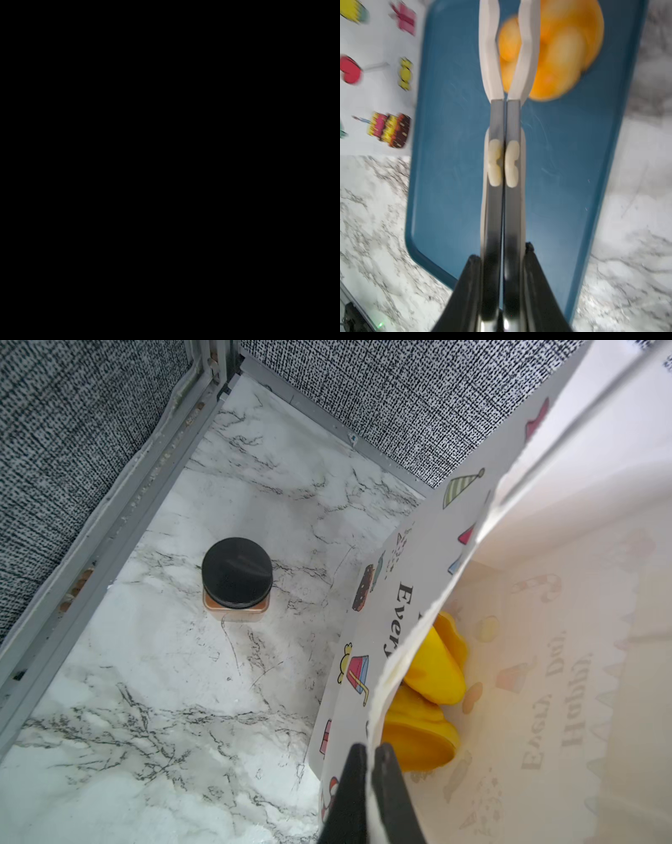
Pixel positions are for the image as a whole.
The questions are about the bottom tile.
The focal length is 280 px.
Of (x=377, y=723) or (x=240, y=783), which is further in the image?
(x=240, y=783)

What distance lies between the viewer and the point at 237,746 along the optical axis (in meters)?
0.263

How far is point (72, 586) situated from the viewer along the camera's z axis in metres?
0.282

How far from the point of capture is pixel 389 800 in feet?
0.217

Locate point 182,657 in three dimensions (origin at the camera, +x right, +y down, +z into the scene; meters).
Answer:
(-0.133, 0.054, 0.262)

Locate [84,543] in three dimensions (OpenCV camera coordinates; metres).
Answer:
(-0.241, -0.044, 0.299)

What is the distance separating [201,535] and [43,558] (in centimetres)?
13.9

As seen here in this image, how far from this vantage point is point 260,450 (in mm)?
318

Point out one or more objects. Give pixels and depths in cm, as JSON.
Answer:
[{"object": "black-lidded spice jar", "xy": [236, 576], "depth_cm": 18.7}]

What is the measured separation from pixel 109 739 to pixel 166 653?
6.8 centimetres

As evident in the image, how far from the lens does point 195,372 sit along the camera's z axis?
0.359 metres

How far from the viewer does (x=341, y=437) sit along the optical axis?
369 millimetres

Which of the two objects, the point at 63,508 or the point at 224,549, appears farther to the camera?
the point at 63,508

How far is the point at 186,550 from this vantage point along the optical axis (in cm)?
27.8

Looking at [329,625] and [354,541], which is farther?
[354,541]

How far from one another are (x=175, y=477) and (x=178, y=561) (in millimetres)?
83

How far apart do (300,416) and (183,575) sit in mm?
216

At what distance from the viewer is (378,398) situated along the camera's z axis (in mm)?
339
